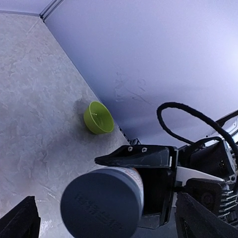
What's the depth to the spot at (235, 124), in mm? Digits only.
412

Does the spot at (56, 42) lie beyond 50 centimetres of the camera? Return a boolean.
True

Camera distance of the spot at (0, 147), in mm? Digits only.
283

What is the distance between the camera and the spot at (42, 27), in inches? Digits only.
23.9

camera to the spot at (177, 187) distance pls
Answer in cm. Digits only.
19.3

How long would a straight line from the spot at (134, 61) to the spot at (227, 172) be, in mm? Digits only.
576

